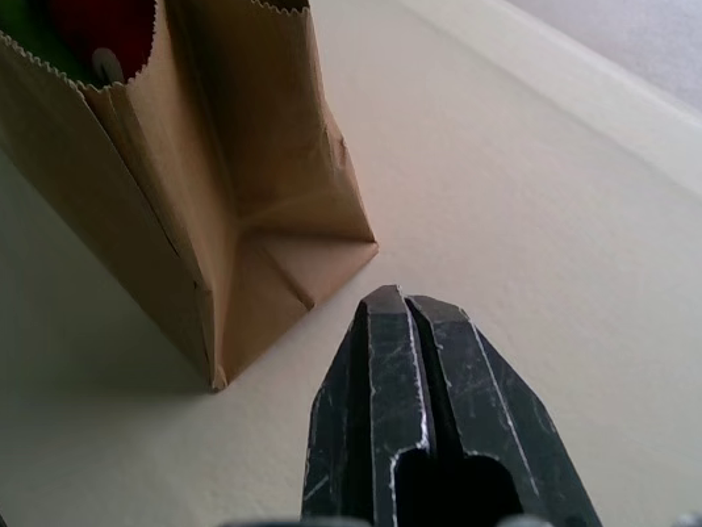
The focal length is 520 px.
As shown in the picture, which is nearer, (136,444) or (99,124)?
(99,124)

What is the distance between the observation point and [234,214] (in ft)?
0.641

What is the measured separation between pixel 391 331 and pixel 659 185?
23.4cm

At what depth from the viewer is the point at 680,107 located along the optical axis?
0.908 feet

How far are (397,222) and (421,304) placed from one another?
0.514 feet

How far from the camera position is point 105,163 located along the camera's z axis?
0.415ft

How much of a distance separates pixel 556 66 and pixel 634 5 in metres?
0.080

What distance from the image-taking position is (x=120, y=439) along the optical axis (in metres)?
0.192

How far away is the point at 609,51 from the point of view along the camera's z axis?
0.297m

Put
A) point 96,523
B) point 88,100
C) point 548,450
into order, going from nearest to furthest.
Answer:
point 548,450
point 88,100
point 96,523

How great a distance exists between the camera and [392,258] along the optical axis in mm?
230

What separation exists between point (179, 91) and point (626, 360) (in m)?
0.192

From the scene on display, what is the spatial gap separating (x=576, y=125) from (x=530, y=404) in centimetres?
24.4

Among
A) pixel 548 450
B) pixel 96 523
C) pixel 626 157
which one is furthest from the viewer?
pixel 626 157

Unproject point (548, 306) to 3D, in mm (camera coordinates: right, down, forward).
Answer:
(84, 18, 219)

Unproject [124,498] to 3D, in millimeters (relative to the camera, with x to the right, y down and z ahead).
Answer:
(-79, 82, 184)

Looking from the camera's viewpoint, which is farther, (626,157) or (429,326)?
(626,157)

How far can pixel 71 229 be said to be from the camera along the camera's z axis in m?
0.232

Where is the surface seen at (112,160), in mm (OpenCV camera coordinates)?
(-56, -24, 123)

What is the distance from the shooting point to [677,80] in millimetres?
286

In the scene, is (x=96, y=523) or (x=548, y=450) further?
(x=96, y=523)

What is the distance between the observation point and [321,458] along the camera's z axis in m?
0.061

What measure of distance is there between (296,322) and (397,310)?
0.138 metres
